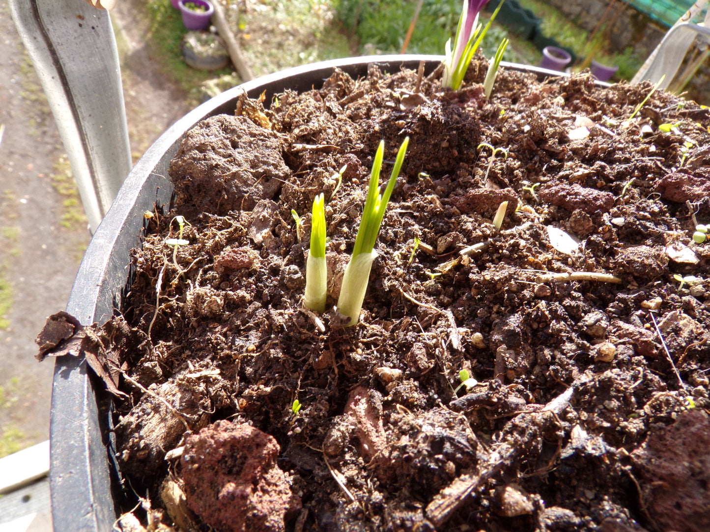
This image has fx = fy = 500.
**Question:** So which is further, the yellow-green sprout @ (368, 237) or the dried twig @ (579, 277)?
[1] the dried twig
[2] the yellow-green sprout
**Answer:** 1

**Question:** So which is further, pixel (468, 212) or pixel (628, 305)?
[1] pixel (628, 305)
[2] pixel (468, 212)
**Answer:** 2

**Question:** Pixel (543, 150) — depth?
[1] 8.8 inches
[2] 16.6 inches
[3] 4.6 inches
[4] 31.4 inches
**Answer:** 1

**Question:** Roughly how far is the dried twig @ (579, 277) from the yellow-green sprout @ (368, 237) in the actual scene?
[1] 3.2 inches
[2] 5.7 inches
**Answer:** 1

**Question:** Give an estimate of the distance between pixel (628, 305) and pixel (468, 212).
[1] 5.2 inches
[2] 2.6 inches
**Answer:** 2

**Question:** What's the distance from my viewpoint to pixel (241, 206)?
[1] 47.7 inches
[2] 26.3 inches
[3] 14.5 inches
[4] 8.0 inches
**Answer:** 4

